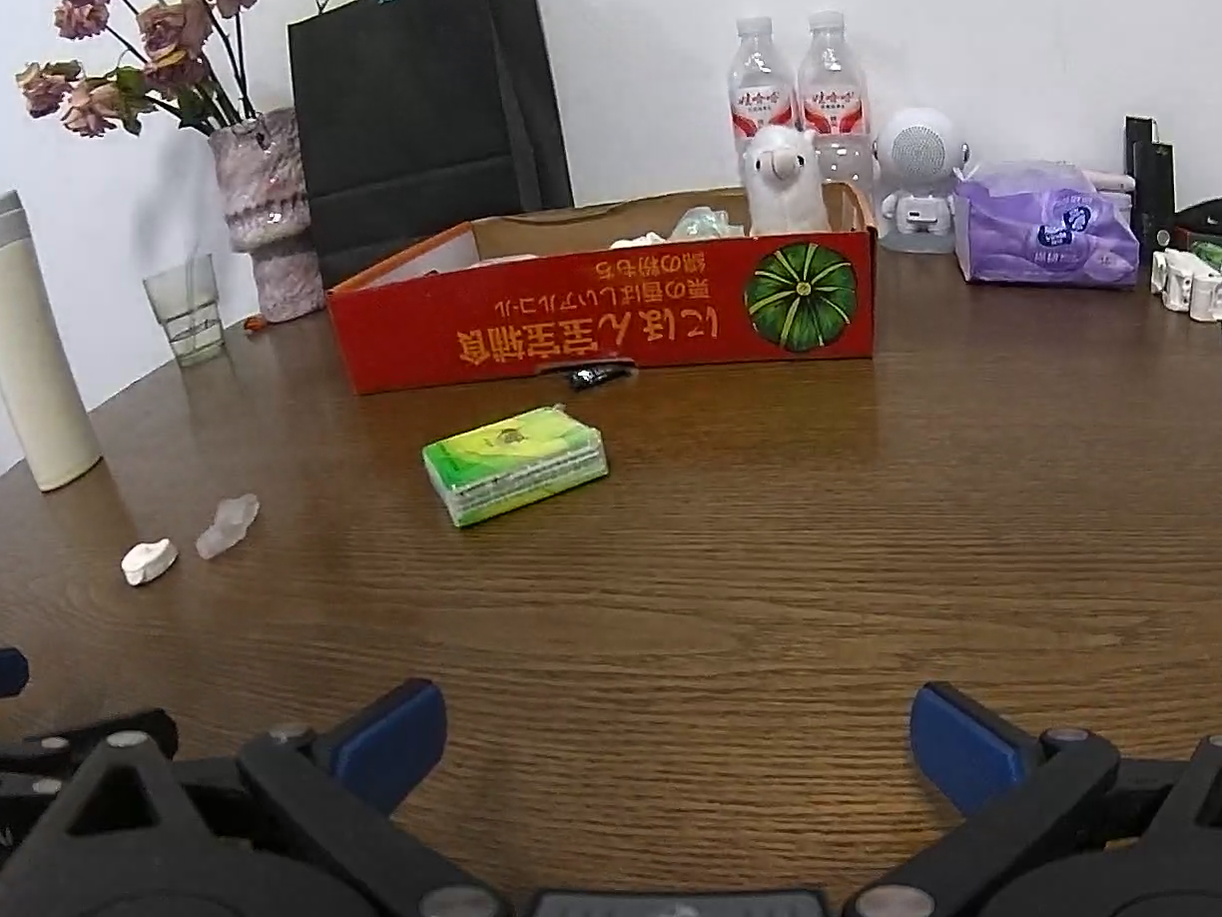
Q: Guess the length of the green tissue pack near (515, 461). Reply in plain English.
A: From one end to the other, the green tissue pack near (515, 461) is roughly 2.7 inches.
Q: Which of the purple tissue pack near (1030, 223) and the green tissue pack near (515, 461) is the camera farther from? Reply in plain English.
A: Comparing how far the purple tissue pack near (1030, 223) and the green tissue pack near (515, 461) are from the camera, the farther is the purple tissue pack.
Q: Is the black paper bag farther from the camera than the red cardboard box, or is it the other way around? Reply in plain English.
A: Out of the black paper bag and the red cardboard box, the one further from the camera is the black paper bag.
